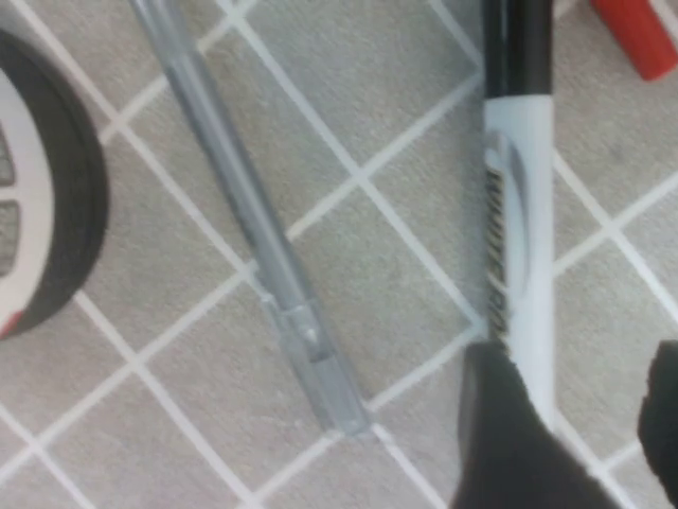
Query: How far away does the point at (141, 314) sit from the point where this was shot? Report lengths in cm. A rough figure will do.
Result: 17
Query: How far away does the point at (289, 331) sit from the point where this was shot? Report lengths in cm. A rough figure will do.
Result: 17
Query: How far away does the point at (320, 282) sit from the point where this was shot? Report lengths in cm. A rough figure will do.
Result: 16
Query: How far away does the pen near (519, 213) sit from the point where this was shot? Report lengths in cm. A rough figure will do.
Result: 15
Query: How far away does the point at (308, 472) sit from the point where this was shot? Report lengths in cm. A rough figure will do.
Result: 17
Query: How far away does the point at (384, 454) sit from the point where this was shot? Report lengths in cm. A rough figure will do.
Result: 17
